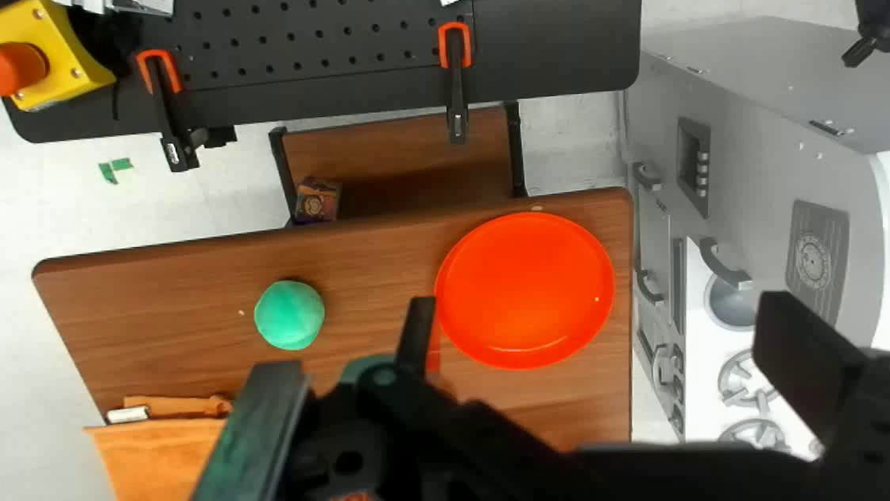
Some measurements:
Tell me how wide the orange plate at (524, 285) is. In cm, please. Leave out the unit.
18.3
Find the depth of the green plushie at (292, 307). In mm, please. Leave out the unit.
539
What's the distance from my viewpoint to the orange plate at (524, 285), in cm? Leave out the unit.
60.8
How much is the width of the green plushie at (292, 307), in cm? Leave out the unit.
6.3
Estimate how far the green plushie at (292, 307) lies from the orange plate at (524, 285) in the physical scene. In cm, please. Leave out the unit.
23.0
